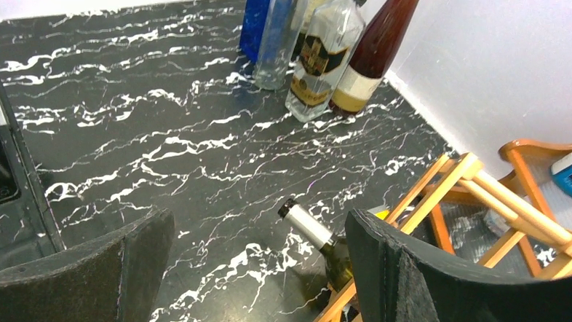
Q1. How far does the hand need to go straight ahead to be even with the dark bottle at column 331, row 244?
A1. 0.095 meters

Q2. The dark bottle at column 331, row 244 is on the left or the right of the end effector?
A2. right

